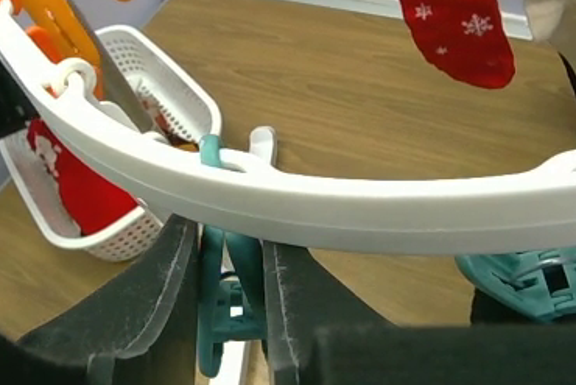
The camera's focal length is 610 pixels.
**Question:** Figure out the distance from the fingertips to the teal clip at column 512, row 276. Round it. Say it as you would aloud.
**Answer:** seven centimetres

